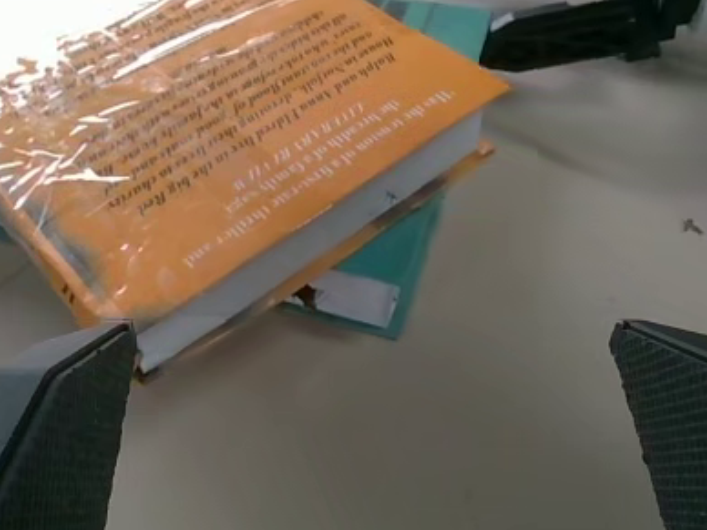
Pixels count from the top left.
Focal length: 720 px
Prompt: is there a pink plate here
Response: No.

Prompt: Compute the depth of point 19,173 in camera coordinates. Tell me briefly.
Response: Somewhere near 23.6 cm.

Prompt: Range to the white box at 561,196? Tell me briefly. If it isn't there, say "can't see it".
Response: can't see it

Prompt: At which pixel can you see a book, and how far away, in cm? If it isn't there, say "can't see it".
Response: 177,130, 24.4 cm

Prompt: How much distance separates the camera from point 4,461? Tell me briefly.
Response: 6.2 cm or so.

